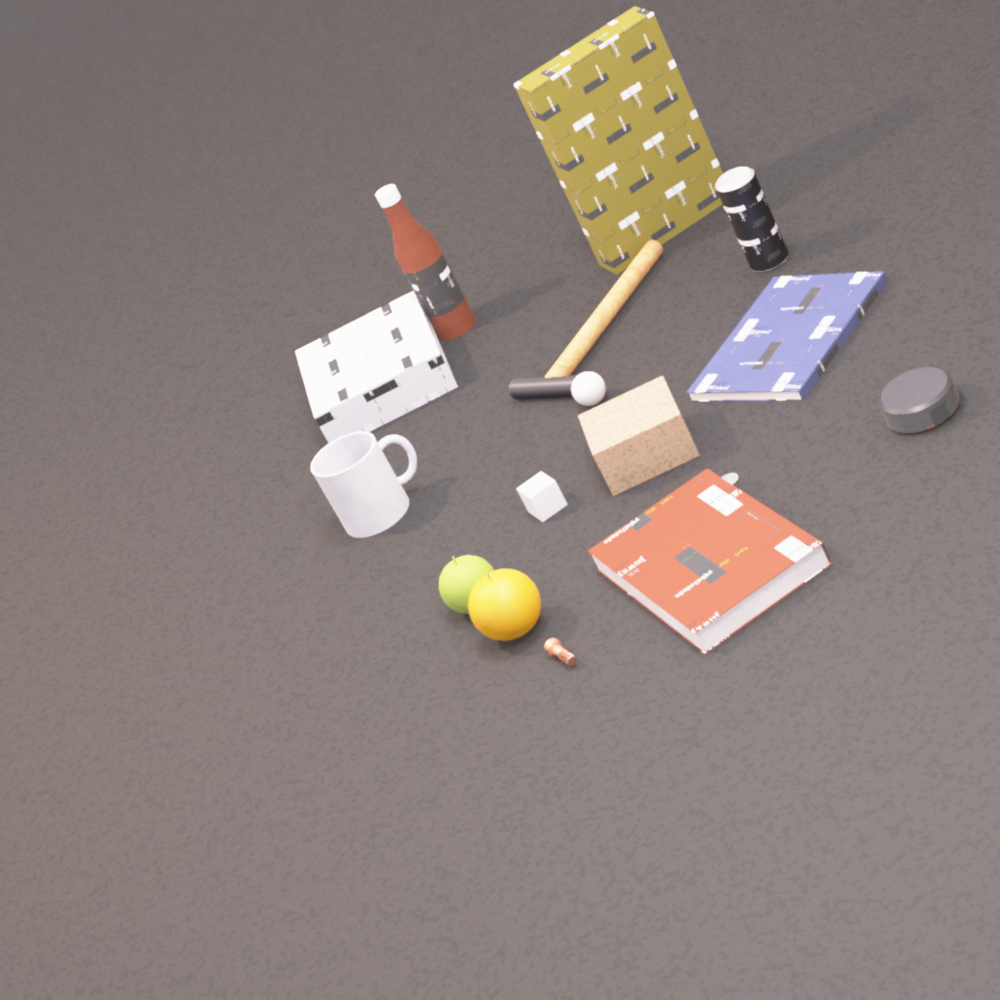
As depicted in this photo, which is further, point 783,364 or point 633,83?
point 633,83

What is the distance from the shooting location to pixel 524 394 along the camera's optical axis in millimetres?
3011

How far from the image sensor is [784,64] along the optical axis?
3.52 metres

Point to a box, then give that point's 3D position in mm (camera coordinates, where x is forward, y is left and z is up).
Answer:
(623, 138), at (3132, -166, 486)

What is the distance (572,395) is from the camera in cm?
296.8

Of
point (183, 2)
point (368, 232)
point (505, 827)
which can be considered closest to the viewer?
point (505, 827)

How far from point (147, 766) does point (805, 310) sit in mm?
970

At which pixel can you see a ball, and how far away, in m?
[588, 388], 2.913 m

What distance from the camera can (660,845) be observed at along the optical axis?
2.22m

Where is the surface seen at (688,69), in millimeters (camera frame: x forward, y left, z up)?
(3654, -295, 675)

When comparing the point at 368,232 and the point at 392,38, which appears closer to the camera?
the point at 368,232

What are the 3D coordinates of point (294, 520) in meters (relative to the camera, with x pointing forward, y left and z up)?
(3.034, 0.267, -0.027)

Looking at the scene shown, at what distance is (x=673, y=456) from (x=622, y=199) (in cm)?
55.9

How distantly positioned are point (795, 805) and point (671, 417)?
65.6 cm

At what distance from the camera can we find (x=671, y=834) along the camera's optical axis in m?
2.22

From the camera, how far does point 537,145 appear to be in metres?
3.67

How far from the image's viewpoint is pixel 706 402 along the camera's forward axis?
282.9 cm

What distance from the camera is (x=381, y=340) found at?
3.21 m

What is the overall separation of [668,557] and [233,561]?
0.71 m
